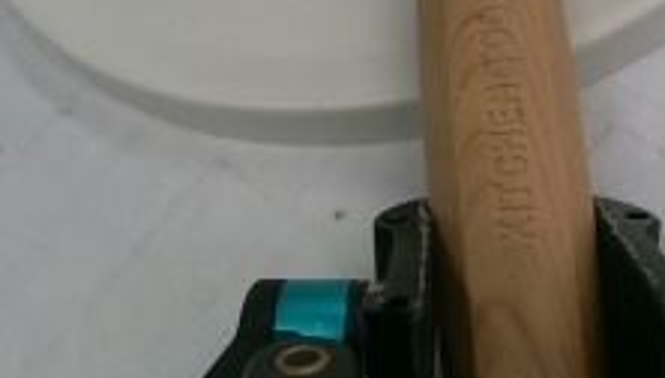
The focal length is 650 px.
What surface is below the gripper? A pale, marked flat surface
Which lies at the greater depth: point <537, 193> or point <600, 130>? point <600, 130>
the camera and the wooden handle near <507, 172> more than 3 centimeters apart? Yes.
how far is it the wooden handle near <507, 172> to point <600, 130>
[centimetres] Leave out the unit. 3.8
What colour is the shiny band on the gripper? Teal
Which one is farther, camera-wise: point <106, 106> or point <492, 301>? point <106, 106>
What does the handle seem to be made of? Wood
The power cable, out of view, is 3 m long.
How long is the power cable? 3 m
